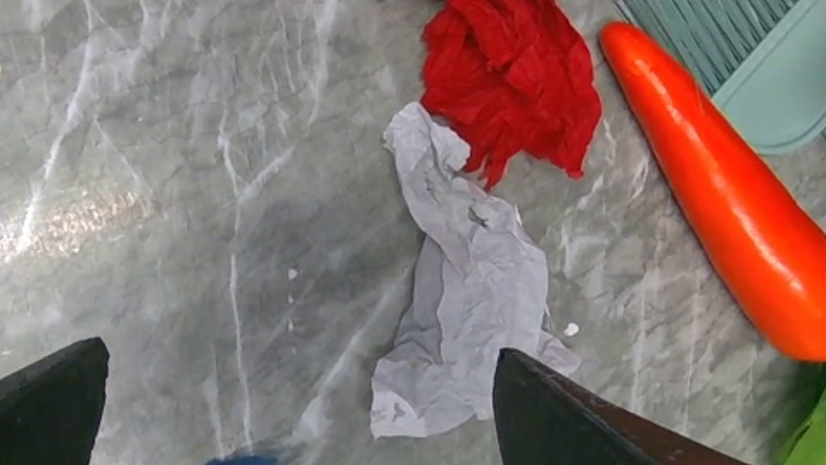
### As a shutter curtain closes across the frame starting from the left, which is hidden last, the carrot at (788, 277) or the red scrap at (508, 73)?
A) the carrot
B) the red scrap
A

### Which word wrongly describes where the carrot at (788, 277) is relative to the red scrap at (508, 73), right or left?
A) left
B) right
A

